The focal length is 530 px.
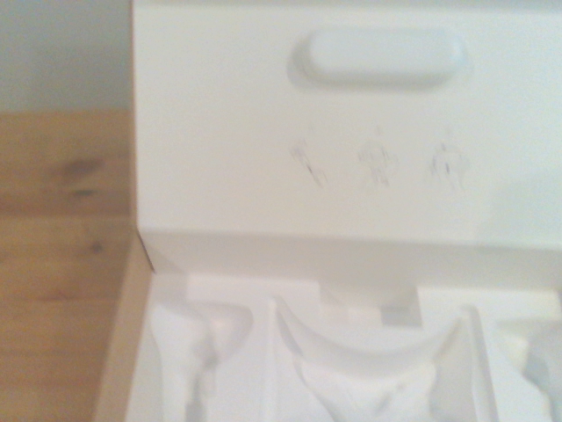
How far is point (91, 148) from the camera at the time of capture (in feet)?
2.23

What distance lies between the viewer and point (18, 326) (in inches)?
21.25

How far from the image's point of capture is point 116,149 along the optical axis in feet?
2.23

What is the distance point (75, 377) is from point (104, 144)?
0.30 metres

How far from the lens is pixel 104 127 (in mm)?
699

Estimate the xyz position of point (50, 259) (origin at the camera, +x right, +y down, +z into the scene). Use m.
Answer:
(-0.249, 0.046, 0.585)

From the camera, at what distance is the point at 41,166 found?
2.179 feet

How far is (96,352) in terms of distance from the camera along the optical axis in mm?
523

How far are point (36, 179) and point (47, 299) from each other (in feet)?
0.56

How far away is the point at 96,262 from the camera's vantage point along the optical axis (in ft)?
1.91

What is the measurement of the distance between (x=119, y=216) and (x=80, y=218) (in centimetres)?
4.5

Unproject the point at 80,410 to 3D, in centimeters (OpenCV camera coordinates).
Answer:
(-18.1, 17.7, 49.0)

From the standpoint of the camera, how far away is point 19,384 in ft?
1.66

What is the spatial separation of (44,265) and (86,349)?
0.12 metres
